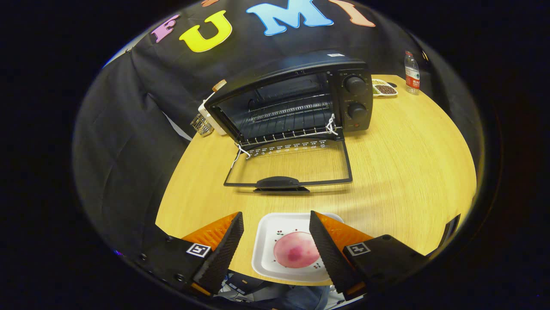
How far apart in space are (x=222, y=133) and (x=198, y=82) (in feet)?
1.56

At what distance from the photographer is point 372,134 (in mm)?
259

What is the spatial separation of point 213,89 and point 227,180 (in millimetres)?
373

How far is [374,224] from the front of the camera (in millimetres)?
167

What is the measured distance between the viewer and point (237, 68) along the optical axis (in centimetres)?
52.6

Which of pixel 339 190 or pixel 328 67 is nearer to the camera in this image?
pixel 328 67

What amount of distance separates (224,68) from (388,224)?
0.87 m

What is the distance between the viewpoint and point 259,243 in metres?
0.21

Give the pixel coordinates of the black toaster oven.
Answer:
[296, 99]

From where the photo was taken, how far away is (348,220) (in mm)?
193

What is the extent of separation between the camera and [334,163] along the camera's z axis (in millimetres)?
262

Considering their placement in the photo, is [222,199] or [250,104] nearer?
[222,199]

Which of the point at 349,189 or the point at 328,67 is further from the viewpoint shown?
the point at 349,189

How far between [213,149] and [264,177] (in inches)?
10.62

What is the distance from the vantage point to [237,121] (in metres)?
0.33

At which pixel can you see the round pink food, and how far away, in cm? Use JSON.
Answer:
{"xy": [295, 249], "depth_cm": 18.1}

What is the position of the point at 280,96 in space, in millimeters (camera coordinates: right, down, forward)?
(7, -234, 409)

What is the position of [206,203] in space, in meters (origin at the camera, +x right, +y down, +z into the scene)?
(-0.196, 0.133, 0.334)

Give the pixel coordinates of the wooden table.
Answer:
[408,163]

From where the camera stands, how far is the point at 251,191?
0.30 metres
